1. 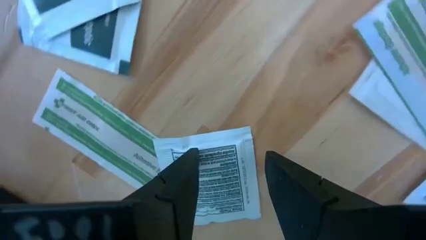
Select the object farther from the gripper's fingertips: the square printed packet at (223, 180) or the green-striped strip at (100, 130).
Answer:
the green-striped strip
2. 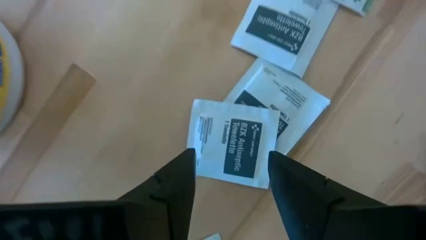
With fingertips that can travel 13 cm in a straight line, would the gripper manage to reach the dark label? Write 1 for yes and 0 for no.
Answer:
1
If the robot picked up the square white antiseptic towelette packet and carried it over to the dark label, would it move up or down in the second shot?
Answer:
up
